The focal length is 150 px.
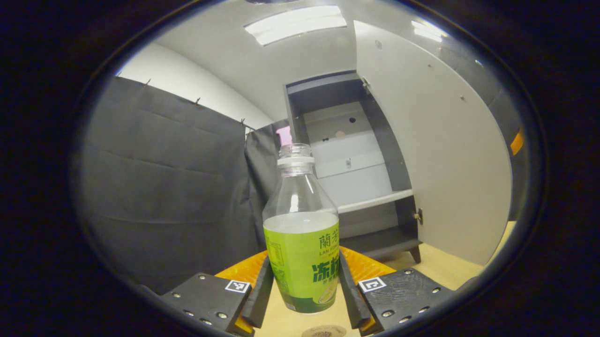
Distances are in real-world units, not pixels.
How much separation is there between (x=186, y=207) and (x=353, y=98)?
135.4cm

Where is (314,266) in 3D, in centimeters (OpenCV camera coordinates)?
(1.0, 7.8, 8.6)

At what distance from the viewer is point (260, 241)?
3.713ft

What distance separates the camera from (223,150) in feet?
4.150

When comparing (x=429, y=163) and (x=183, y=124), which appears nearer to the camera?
(x=429, y=163)

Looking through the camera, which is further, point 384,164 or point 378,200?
point 384,164

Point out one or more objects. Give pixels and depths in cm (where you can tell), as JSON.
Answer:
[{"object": "grey cabinet", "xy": [347, 155], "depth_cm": 79.6}, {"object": "round brown coaster", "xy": [324, 332]}, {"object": "clear bottle", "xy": [300, 234]}]

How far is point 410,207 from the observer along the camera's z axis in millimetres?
466

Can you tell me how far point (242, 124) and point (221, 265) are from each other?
1.723 metres

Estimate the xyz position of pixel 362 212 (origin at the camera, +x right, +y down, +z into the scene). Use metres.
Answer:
(0.323, 0.255, 0.714)

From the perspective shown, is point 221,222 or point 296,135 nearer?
point 296,135

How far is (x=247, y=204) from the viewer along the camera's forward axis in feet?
4.107

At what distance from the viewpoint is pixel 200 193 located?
91.5cm

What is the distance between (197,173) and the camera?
938 mm

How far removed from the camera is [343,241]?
2.154ft

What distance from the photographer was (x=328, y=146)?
83.5 centimetres

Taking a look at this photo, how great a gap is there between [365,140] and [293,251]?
834 mm

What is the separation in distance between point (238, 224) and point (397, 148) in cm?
123.1
